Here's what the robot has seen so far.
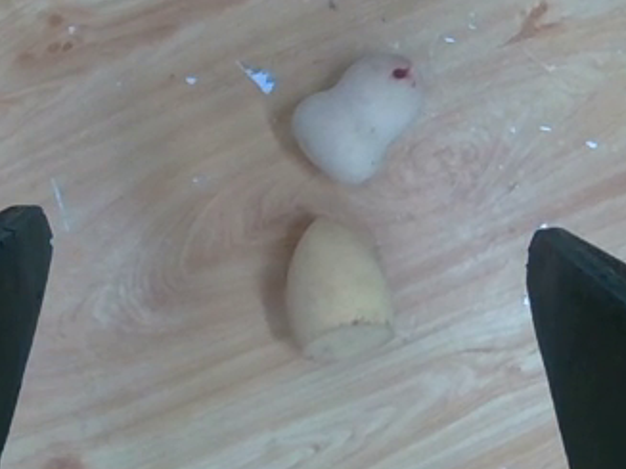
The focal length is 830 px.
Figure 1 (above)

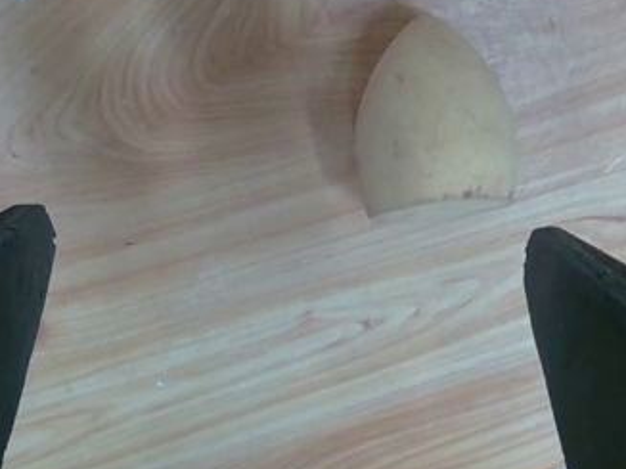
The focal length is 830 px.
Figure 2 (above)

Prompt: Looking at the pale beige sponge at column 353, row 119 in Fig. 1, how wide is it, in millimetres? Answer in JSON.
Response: {"value_mm": 32}

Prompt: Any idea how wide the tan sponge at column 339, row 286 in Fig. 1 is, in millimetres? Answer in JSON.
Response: {"value_mm": 37}

